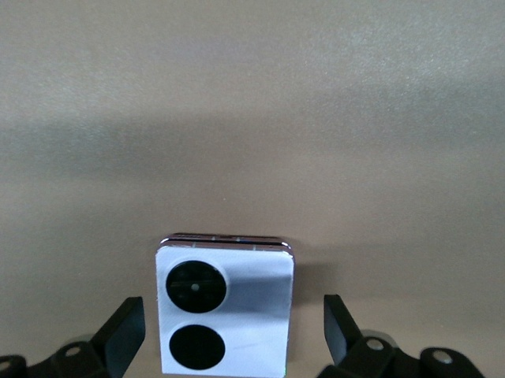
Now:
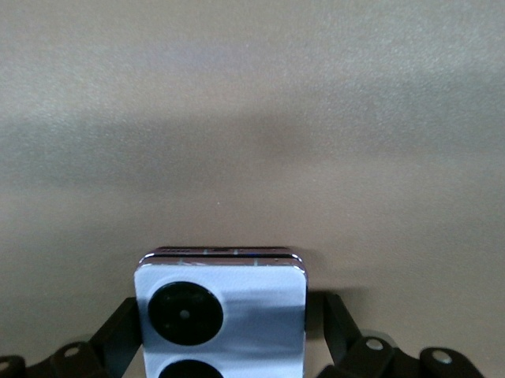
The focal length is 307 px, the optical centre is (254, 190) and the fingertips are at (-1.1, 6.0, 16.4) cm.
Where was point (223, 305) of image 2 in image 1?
[226, 280]
